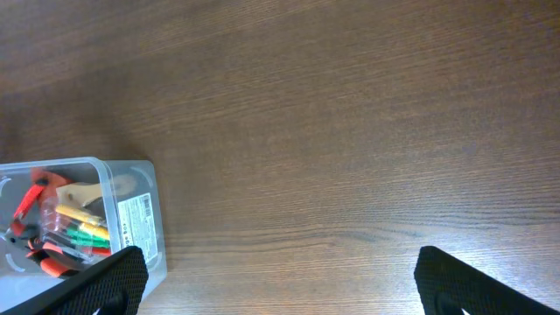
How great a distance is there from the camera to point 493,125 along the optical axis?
0.970 ft

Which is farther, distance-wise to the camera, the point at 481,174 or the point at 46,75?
the point at 46,75

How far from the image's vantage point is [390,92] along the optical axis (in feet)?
1.03

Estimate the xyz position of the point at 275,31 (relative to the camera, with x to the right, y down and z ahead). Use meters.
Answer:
(-0.003, -0.148, 0.336)

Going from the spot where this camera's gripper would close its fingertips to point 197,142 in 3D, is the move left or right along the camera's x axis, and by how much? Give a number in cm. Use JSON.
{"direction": "left", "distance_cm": 10.3}

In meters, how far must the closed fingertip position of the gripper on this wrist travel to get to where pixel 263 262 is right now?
0.28

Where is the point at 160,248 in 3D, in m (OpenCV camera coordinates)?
(-0.153, 0.121, 0.370)

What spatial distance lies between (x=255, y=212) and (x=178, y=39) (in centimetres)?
24.1

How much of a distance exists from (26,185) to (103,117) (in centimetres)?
17.2

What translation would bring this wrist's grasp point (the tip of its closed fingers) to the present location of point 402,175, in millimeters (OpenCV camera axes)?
(141, -14, 222)

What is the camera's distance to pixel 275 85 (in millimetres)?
340

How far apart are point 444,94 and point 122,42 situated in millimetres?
405

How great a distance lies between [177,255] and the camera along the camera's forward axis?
1.250 ft

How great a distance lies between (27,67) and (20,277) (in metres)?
0.32

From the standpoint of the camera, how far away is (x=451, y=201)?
0.31m

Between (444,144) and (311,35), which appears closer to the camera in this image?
(444,144)

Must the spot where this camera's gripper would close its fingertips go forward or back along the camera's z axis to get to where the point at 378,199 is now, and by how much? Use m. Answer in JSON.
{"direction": "forward", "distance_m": 0.229}

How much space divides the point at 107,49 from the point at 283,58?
24.6 cm

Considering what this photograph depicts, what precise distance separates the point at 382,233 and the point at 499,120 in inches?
6.72

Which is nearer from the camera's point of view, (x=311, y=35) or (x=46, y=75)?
(x=311, y=35)

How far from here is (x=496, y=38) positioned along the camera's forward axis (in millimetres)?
290

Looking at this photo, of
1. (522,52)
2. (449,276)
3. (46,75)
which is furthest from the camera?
(46,75)

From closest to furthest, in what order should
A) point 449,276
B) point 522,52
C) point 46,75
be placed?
1. point 449,276
2. point 522,52
3. point 46,75

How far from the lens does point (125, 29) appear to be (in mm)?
377

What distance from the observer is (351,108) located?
1.062 ft

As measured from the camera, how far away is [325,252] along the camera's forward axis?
0.34m

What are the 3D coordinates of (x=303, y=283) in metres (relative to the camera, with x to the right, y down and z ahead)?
(0.032, 0.157, 0.348)
